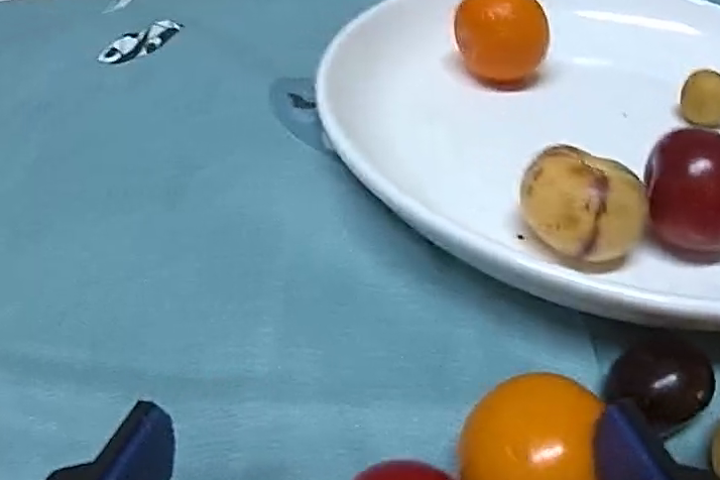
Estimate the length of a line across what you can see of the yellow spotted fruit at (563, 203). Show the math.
Actual size ≈ 4.1 cm
Edges: (519, 189), (645, 231)
Apparent size = √((645 - 519)² + (231 - 189)²) = 133 px
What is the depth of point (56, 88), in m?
0.303
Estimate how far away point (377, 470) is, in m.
0.132
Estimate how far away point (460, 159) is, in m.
0.239
